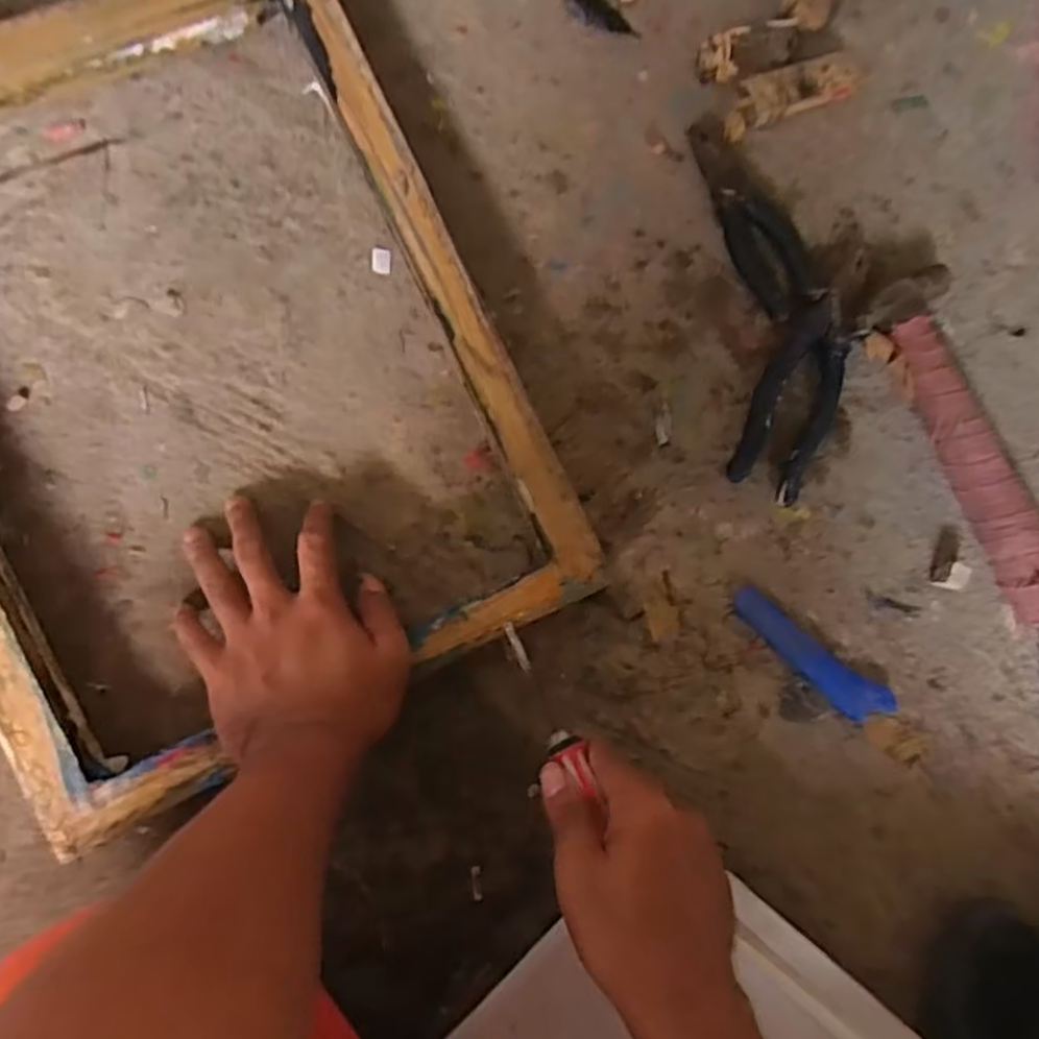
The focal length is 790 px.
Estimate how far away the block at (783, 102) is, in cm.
56.5
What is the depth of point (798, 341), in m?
0.544
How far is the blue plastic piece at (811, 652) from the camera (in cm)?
55.2
